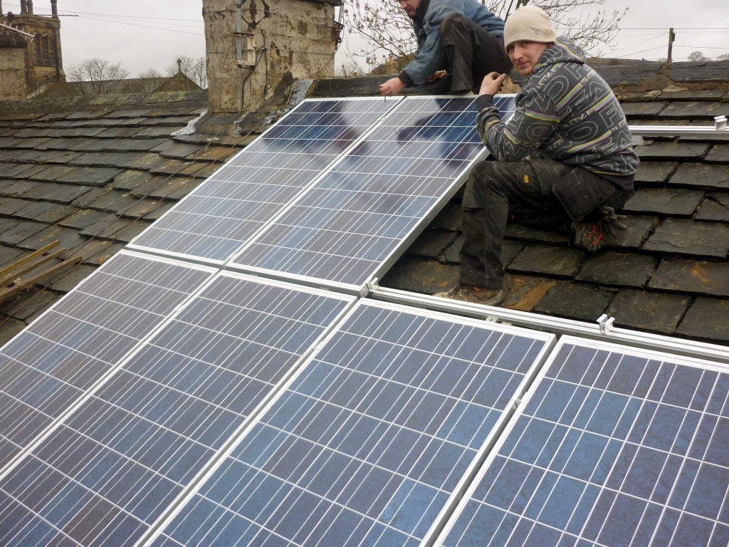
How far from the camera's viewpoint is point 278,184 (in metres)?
4.86

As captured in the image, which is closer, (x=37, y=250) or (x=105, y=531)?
(x=105, y=531)

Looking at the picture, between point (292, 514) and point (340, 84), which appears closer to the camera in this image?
point (292, 514)

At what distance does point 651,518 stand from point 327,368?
4.89 feet

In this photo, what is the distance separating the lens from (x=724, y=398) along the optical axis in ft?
7.44

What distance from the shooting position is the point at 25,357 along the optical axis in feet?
13.9

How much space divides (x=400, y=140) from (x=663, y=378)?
271cm

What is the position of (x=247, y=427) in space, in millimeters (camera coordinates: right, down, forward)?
(-510, 672, 2994)

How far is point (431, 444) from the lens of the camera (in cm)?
256

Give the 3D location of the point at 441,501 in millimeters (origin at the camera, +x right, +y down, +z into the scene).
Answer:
(265, 781, 2354)

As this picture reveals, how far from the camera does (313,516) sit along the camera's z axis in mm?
2523

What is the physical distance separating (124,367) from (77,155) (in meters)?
5.64

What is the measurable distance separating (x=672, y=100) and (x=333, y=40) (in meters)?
4.44

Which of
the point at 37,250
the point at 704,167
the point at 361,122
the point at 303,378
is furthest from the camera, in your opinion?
the point at 37,250

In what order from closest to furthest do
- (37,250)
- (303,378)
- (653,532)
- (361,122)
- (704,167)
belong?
1. (653,532)
2. (303,378)
3. (704,167)
4. (361,122)
5. (37,250)

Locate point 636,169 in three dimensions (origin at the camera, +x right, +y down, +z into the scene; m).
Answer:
(1.48, -0.57, 3.73)

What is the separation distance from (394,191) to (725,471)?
252 cm

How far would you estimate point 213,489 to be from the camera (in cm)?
280

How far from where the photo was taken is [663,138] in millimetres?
4359

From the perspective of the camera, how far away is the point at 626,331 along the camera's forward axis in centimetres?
268

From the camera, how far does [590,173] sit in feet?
11.6

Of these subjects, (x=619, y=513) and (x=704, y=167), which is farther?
(x=704, y=167)

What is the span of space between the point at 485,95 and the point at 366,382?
79.3 inches
